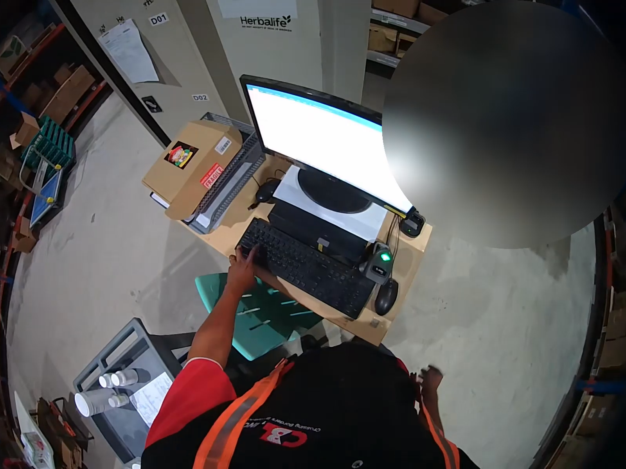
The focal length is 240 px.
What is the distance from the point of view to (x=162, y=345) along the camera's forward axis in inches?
27.45

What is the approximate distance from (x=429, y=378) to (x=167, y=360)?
0.88 meters

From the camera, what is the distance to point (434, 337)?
131.9 centimetres

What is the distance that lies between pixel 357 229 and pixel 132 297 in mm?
1696

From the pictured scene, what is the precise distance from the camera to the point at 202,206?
2.174 ft

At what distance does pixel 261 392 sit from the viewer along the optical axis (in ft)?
1.07

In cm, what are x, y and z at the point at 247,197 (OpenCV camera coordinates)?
(-22.7, -12.9, 80.8)

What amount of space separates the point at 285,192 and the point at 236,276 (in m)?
0.29

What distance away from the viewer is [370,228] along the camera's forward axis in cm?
68.2

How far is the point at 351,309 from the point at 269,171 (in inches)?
21.75

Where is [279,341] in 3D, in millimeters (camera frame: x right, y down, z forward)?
(-110, 371, 771)

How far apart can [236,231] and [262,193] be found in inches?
6.16

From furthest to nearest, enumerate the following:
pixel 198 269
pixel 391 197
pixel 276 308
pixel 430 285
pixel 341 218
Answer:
pixel 198 269 > pixel 430 285 > pixel 276 308 > pixel 341 218 > pixel 391 197

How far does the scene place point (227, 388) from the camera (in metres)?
0.30

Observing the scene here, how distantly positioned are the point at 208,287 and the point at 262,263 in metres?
0.18

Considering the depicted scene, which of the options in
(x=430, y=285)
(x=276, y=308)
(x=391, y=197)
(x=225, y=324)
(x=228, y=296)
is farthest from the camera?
(x=430, y=285)

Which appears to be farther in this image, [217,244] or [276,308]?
[276,308]

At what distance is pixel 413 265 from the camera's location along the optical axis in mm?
746

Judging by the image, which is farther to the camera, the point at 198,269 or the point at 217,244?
the point at 198,269

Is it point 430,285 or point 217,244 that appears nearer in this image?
point 217,244

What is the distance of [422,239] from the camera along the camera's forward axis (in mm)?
764

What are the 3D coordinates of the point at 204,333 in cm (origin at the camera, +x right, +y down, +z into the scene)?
(-21.6, 20.4, 42.7)

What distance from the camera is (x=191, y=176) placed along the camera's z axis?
23.65 inches
